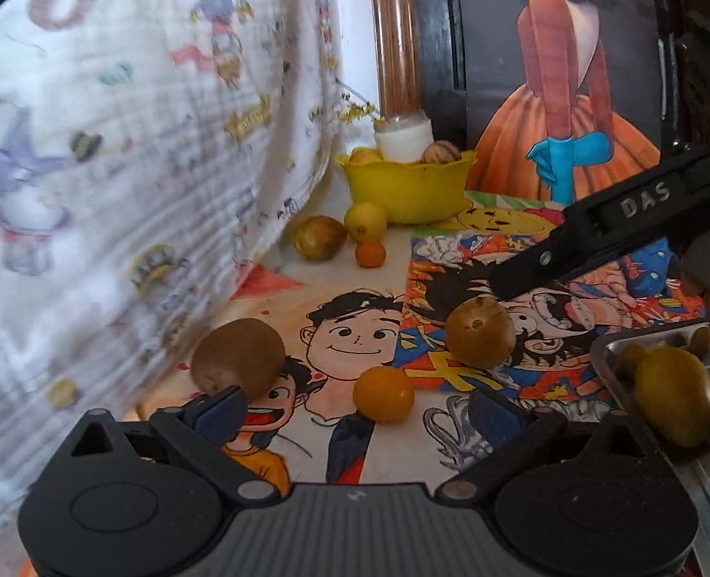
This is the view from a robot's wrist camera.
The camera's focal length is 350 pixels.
[request] The brown kiwi near 237,356 is how far from the camera? No need to be exact.
[reply] 0.19 meters
[request] Can you tell how much farther the camera is from the white jar near 404,138 than from the metal tray near 609,354? No need to be exact.
[reply] 0.23 meters
[request] What's the length of the vector from the brown kiwi near 237,356 to the printed white cloth near 120,166? No need to be exact.
[reply] 0.12 meters
[request] Please report the distance between the lens and the small orange near 384,393. No need to be exact.
[reply] 0.18 meters
